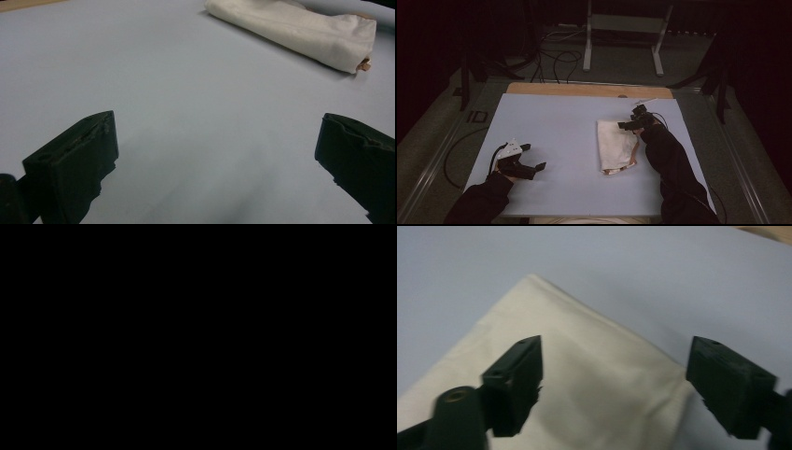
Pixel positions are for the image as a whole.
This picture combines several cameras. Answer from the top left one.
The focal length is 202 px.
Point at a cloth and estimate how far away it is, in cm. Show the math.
Location: (298, 32)
Opposite edges: (208, 11), (372, 48)
Size in pixels = sqrt((372 - 208)**2 + (48 - 11)**2) = 168 px
True size ~ 21.1 cm
Distance = focal length * true size / size in pixels = 202 * 21.1 / 168 = 25.4 cm
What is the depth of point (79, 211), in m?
0.06
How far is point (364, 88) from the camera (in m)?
0.22
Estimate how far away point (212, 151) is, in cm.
15.0
